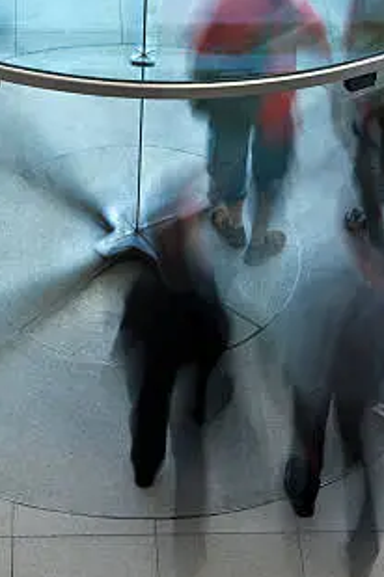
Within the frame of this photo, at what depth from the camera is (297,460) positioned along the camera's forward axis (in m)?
7.18

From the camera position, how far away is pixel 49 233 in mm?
8331

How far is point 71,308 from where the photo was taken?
7995 millimetres

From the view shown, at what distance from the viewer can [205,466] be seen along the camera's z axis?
7319 mm

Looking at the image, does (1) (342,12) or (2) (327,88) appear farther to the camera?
(2) (327,88)

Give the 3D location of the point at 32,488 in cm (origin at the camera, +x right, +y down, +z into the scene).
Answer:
(-66, 82, 720)

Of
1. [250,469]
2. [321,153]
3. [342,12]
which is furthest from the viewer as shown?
[321,153]

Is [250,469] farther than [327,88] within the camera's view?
No

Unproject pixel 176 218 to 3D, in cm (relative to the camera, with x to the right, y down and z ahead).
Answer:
(-8, -34, 846)

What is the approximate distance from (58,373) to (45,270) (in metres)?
0.65

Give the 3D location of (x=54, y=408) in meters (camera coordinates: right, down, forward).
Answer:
(-0.59, 0.52, 7.54)

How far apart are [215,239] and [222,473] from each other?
145 centimetres

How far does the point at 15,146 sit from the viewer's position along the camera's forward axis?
28.8 feet

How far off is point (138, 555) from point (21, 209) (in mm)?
2161

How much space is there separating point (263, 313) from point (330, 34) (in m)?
2.15

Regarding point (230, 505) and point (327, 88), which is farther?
point (327, 88)

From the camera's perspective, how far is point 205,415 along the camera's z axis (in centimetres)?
751

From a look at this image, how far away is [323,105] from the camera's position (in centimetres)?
898

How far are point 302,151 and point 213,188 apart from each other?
1.98 feet

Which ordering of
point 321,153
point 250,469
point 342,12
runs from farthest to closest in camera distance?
point 321,153, point 250,469, point 342,12

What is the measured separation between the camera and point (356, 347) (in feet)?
25.7

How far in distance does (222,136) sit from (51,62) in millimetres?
2362

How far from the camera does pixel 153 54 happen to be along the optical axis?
19.5 ft
